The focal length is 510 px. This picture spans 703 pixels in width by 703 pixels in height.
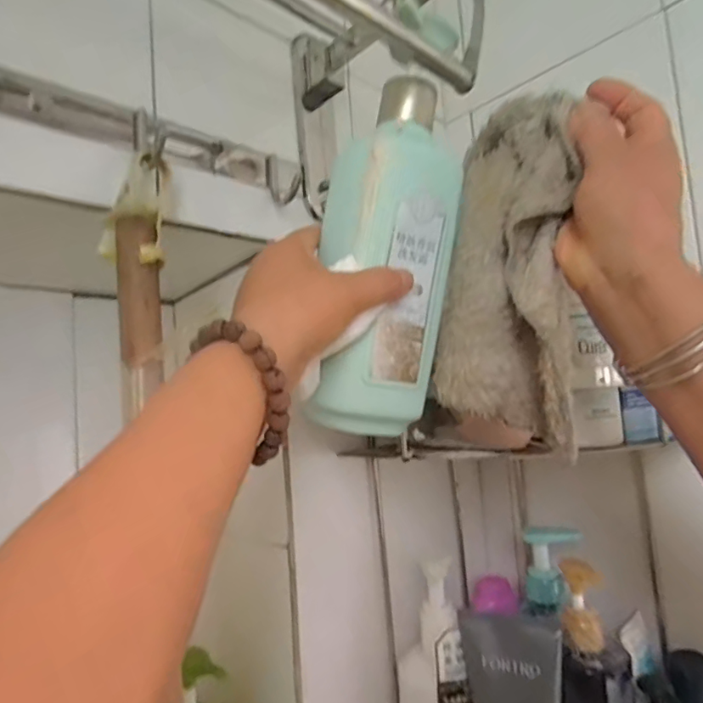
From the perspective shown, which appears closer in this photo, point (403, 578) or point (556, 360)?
point (556, 360)

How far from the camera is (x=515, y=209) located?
28.7 centimetres

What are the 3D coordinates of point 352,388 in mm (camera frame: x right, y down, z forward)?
(1, 22, 306)

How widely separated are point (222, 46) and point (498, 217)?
0.329m

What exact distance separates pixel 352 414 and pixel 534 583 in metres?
0.284

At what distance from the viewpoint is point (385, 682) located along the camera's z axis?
45.6 centimetres

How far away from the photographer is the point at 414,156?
313mm

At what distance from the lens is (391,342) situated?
1.015 feet

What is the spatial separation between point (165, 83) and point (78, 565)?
18.03 inches

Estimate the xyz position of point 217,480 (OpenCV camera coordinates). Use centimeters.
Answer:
(-5.1, 4.9, 19.4)

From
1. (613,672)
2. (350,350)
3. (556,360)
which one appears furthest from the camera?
(613,672)

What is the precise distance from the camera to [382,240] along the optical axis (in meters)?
0.302

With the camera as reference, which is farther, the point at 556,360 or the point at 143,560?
the point at 556,360

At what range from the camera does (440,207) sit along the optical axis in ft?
1.040

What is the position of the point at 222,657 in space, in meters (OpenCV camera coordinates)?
(-0.111, 0.262, 0.436)

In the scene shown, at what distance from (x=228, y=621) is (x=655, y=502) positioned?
388mm

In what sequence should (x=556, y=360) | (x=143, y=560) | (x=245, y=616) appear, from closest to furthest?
1. (x=143, y=560)
2. (x=556, y=360)
3. (x=245, y=616)

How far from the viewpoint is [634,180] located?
0.823 ft

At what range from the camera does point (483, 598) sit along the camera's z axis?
0.514 meters

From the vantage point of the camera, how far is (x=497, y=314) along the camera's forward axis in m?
0.310

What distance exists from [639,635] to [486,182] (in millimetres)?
402

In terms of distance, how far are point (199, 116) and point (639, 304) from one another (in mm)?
426

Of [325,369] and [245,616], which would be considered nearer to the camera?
[325,369]
